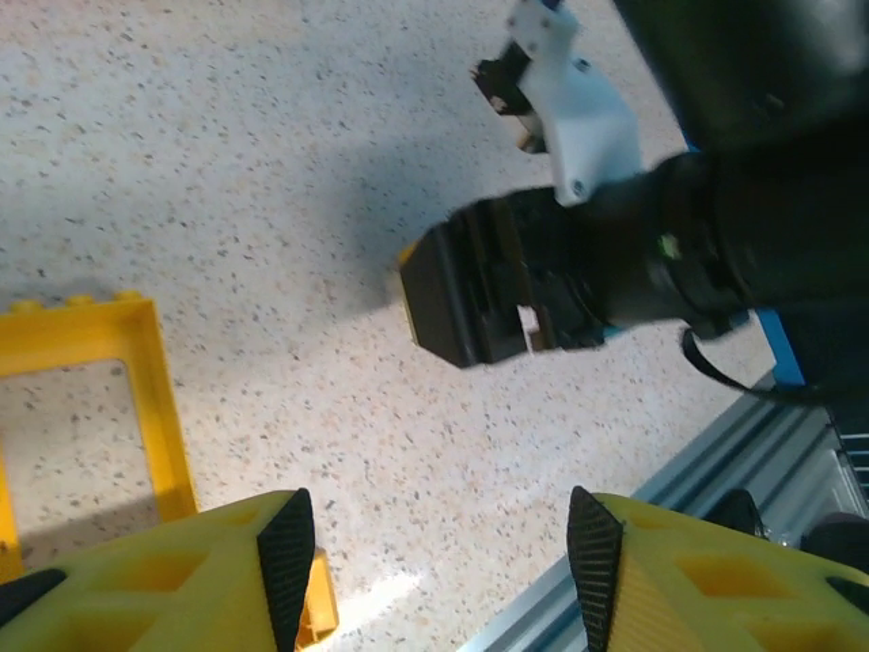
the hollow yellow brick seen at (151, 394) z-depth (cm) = 21.8
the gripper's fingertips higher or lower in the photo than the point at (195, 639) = higher
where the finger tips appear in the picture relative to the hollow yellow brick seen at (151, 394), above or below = below
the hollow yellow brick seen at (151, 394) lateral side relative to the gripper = left
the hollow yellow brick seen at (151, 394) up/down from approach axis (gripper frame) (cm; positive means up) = -5.2
